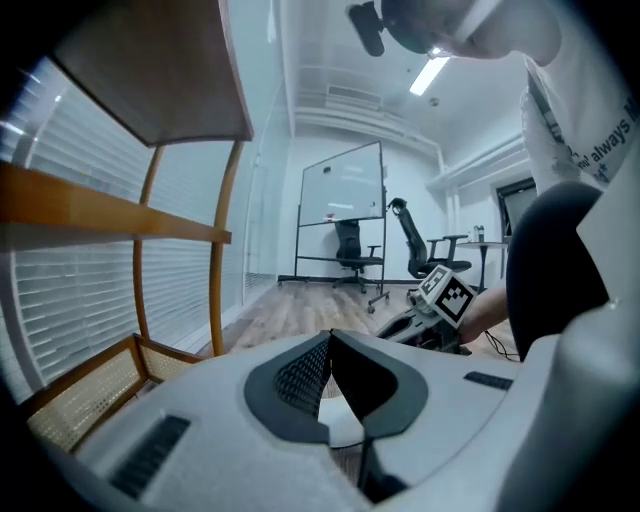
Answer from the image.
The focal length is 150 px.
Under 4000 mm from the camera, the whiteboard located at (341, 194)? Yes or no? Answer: yes
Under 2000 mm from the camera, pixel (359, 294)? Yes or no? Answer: yes
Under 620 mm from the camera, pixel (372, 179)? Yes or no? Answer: no
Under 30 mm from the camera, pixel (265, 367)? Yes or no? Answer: no
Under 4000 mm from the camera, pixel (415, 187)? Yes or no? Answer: yes
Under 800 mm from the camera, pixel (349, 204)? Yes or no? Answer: no
